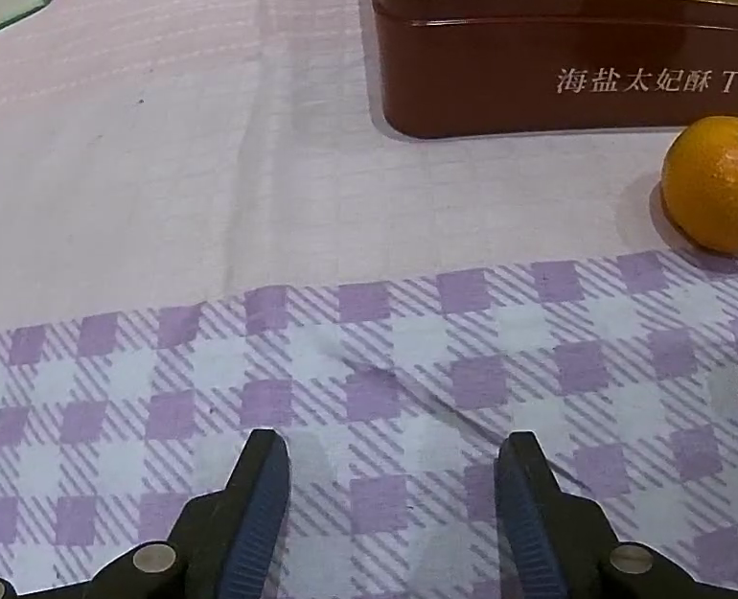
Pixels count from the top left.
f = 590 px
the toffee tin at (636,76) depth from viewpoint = 16.3 centimeters
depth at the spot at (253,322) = 15.2 centimeters
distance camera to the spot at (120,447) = 13.6 centimeters
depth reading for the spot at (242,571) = 8.6 centimeters
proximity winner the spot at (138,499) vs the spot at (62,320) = The spot at (138,499)
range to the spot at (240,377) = 14.4 centimeters
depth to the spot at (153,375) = 14.6 centimeters
